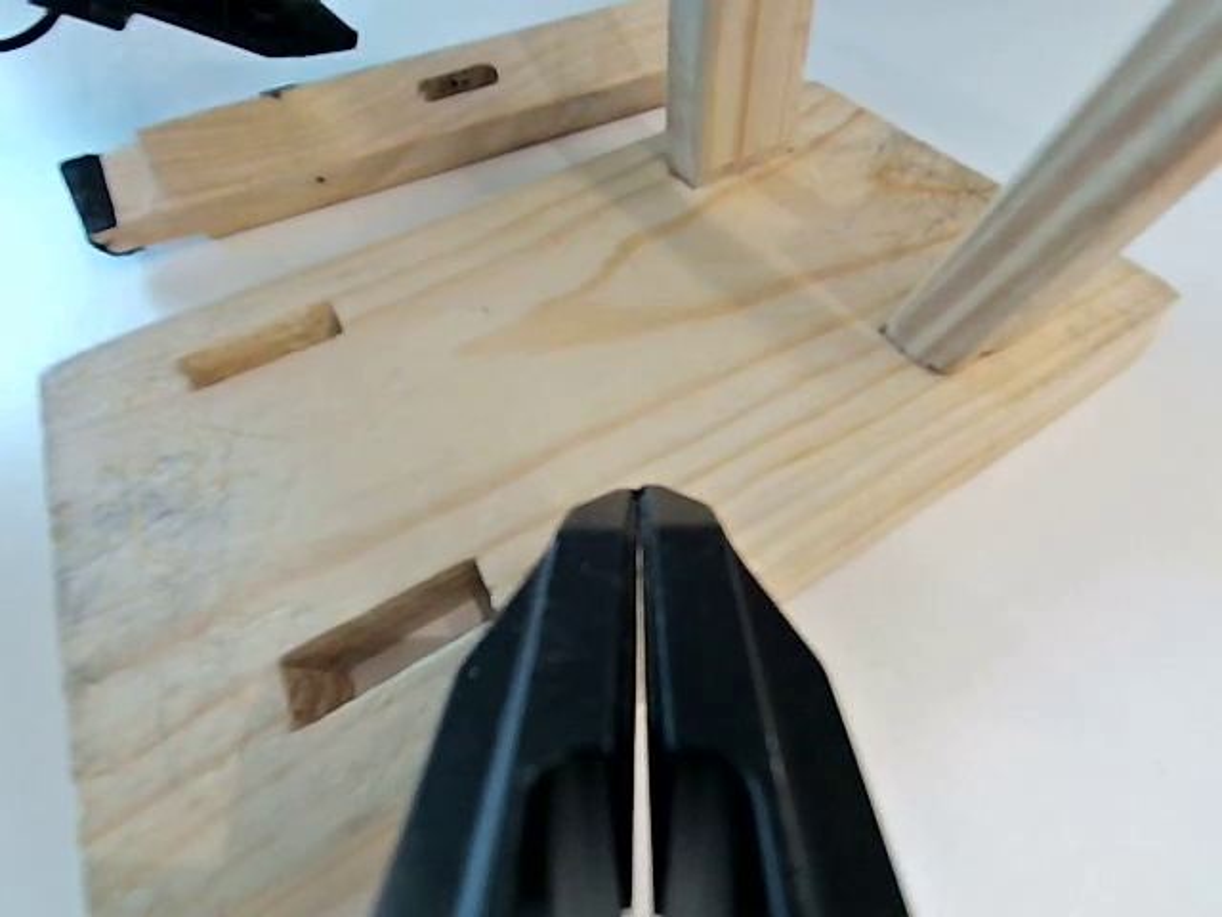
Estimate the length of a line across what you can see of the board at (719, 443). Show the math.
Physical size ≈ 25.1 cm
Endpoints: (68, 690), (1155, 279)
Size in the image = √((1155 − 68)² + (690 − 279)²) = 1162 px
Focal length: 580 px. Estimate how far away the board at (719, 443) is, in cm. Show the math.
Depth = focal length × physical size ÷ size in the image = 580 × 25.1 ÷ 1162 = 12.5 cm
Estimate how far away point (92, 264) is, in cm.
20.3
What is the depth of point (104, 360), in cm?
14.0
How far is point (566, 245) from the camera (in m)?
0.159
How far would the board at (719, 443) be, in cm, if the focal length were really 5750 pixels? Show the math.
Depth = focal length × physical size ÷ size in the image = 5750 × 25.1 ÷ 1162 = 124.2 cm
